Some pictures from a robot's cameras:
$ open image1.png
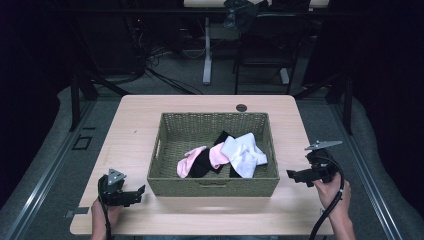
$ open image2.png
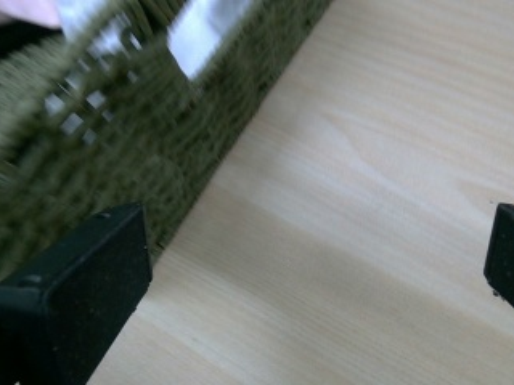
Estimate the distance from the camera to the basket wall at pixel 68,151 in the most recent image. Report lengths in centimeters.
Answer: 10.7cm
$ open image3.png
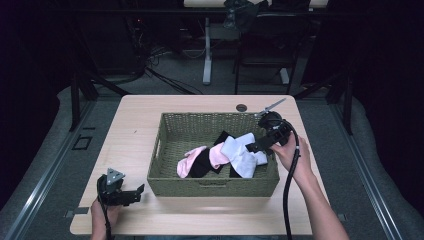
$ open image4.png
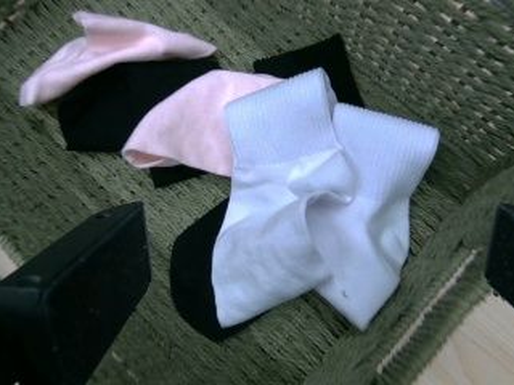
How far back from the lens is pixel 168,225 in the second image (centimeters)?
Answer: 18.6cm
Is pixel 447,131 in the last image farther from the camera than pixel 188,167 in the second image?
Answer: yes
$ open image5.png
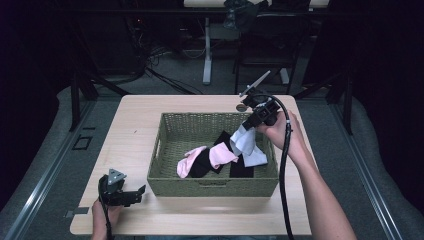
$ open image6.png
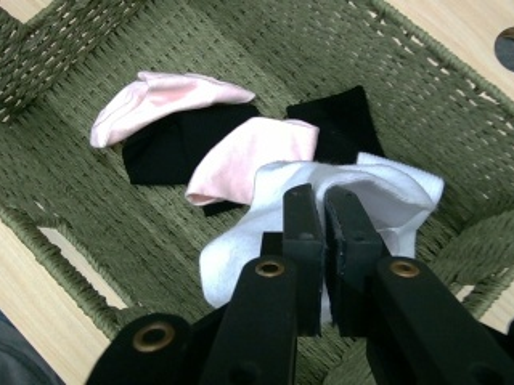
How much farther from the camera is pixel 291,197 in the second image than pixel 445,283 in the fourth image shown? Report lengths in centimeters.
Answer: 3.5cm
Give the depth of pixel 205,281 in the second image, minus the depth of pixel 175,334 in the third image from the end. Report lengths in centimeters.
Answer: -5.4cm
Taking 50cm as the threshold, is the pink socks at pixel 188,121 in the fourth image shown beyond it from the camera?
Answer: no
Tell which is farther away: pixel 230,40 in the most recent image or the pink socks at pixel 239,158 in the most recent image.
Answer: pixel 230,40 in the most recent image
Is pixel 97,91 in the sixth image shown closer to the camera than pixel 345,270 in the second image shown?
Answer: no
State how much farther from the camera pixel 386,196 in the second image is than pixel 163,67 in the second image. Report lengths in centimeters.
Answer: 6.6cm
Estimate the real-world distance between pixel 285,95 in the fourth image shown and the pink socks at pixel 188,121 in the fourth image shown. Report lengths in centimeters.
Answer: 7.1cm
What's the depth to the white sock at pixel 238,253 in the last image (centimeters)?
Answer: 13.8cm
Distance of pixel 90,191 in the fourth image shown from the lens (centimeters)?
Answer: 27.4cm
